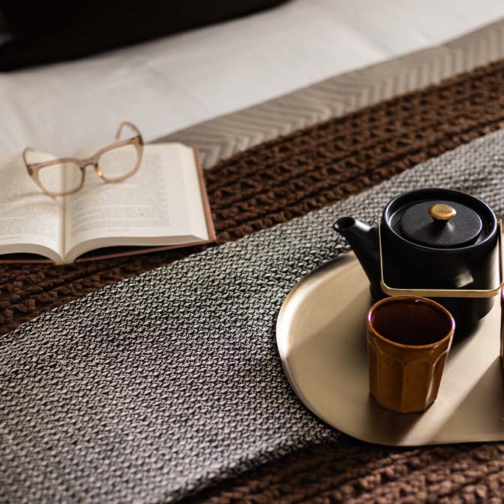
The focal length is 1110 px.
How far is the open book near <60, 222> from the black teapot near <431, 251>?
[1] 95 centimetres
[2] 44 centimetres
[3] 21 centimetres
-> 2
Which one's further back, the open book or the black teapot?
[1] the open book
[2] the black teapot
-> 1
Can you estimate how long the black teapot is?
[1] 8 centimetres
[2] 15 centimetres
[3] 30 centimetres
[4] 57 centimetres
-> 2
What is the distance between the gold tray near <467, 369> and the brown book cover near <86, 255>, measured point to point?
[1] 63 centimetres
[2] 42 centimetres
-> 2
